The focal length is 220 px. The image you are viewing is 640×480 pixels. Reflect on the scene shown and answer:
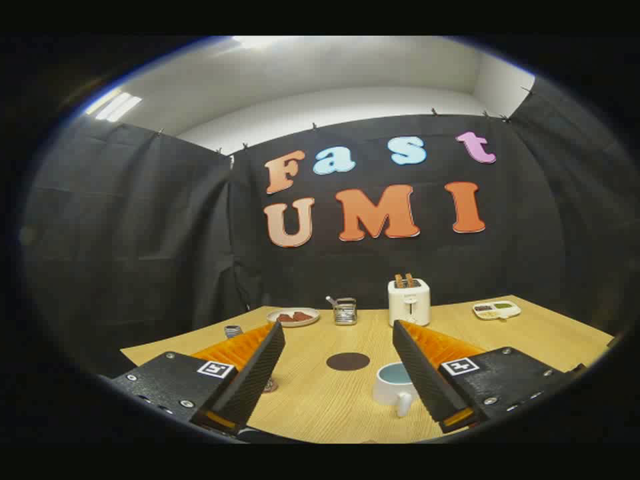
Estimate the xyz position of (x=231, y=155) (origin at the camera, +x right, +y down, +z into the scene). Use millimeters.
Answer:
(-623, -682, 1330)

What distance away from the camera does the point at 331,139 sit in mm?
1070

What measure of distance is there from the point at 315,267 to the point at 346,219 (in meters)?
0.301

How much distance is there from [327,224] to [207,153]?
965 millimetres

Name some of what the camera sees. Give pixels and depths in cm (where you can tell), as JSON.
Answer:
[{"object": "wooden table", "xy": [539, 333]}, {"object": "dark round coaster", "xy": [347, 361], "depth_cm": 43.7}, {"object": "white cup", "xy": [393, 387]}]

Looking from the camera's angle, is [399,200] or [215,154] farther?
[215,154]

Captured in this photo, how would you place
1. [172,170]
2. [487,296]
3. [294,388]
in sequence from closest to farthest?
[294,388] → [487,296] → [172,170]

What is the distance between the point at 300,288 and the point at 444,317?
70.2cm

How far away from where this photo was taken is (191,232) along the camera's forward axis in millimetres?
1083

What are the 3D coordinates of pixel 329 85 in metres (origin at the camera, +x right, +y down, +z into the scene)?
(0.047, -1.318, 1.218)

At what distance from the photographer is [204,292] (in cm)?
110.4

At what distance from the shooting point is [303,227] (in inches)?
43.14

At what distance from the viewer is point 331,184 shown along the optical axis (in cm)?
105.2

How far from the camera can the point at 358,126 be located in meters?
1.012

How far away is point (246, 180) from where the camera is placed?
4.128 feet

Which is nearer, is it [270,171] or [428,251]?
[428,251]

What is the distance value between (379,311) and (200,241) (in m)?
1.051

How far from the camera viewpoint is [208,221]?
1194mm
